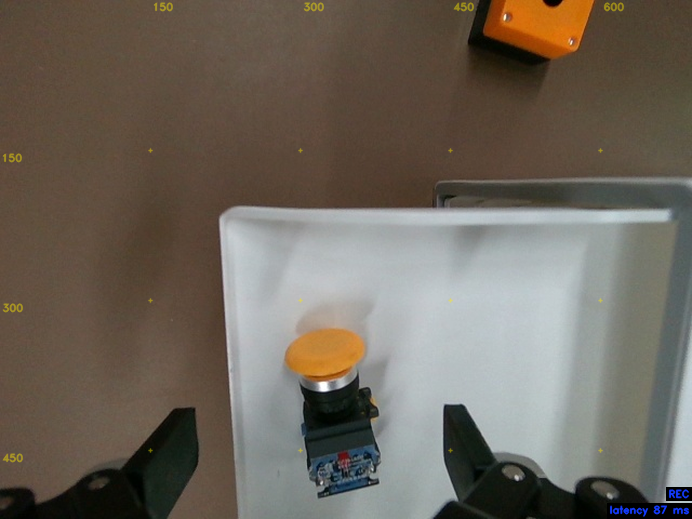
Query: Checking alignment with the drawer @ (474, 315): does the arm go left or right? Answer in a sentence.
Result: Horizontally, the drawer @ (474, 315) is offset from the gripper to the right.
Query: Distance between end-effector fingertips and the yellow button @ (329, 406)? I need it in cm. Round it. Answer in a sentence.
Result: The yellow button @ (329, 406) sits 5 centimetres from the gripper's fingertips.
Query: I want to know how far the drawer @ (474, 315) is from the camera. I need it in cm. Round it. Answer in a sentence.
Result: In this image, the depth of the drawer @ (474, 315) is roughly 23 centimetres.
